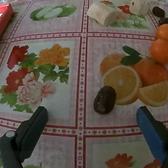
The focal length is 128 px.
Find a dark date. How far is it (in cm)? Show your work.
Location: (105, 100)
Edge pixels: (100, 114), (110, 86)
Size in pixels = √((110 − 100)² + (114 − 86)²) = 30 px
True size ≈ 2.7 cm
Depth = focal length × true size ÷ size in pixels = 128 × 2.7 ÷ 30 = 11.5 cm
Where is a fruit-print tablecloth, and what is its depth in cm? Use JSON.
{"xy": [81, 46], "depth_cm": 16.0}
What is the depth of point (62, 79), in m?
0.136
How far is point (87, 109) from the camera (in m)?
0.121
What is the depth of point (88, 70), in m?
0.142
